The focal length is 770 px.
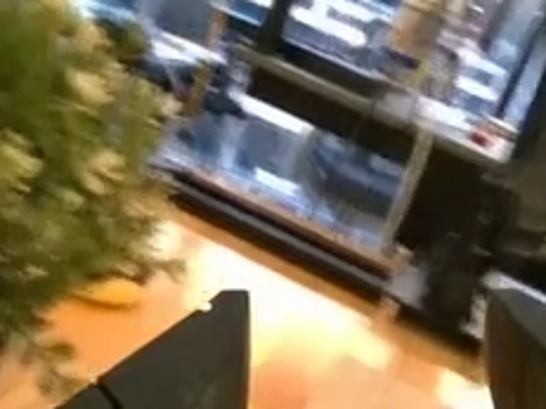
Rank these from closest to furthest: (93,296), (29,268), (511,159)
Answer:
1. (29,268)
2. (93,296)
3. (511,159)

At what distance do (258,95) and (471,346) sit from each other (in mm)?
556

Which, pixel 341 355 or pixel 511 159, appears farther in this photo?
pixel 511 159

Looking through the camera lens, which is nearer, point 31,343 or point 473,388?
point 31,343

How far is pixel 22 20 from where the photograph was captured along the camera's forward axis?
29.8 cm

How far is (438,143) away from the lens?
1.091 meters

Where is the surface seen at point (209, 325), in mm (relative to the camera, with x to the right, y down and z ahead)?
(-8, 14, 92)

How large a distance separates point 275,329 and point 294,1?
0.703m

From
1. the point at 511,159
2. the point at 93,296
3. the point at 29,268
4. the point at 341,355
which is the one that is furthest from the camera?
the point at 511,159

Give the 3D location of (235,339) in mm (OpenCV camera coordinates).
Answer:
(-4, 16, 90)

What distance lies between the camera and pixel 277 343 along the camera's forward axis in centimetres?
62.9

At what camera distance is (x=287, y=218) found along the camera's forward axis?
2.981ft

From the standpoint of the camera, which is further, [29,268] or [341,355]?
[341,355]

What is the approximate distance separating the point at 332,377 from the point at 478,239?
0.237 metres

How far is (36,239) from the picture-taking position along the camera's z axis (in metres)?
0.283

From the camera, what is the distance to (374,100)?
1153 millimetres

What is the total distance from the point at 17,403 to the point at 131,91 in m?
0.211

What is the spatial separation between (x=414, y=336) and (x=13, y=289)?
0.538 m

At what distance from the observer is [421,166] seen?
3.606 ft

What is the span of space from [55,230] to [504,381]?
0.221m

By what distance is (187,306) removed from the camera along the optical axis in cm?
63.4

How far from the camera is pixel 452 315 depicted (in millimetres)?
776

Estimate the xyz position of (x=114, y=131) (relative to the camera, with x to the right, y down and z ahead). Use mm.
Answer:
(-64, -29, 310)
